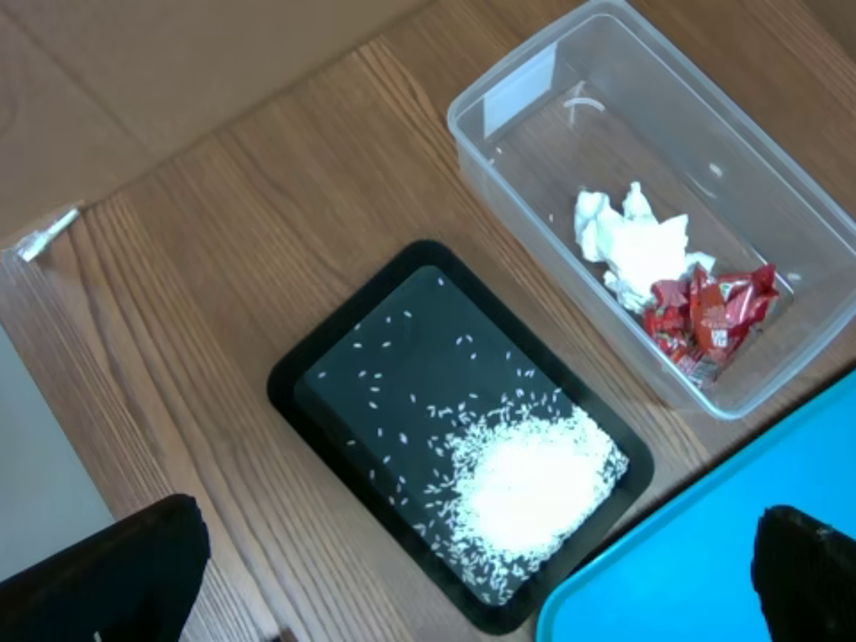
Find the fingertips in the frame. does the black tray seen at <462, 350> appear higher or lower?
higher
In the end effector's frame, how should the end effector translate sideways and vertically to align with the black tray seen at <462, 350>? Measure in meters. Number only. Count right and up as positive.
[-0.017, -0.168]
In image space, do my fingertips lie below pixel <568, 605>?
no
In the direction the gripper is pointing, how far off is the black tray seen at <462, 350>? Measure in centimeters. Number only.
36.6
